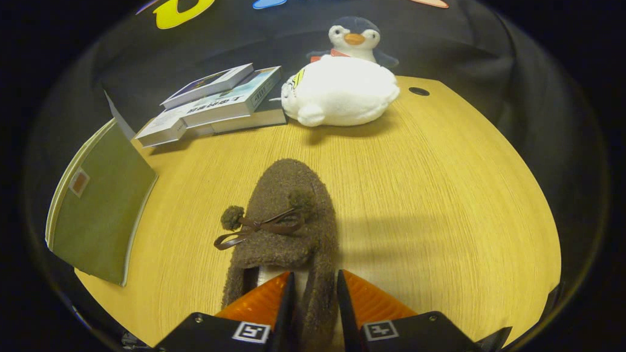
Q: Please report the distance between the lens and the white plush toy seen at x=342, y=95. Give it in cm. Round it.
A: 25 centimetres
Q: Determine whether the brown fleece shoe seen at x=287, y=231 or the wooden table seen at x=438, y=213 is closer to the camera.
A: The brown fleece shoe
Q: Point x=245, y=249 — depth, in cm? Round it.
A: 14 centimetres
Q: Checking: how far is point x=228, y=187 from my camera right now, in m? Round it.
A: 0.26 metres
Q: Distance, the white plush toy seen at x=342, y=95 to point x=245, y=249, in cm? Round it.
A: 24 centimetres
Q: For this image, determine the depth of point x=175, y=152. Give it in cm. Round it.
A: 37 centimetres
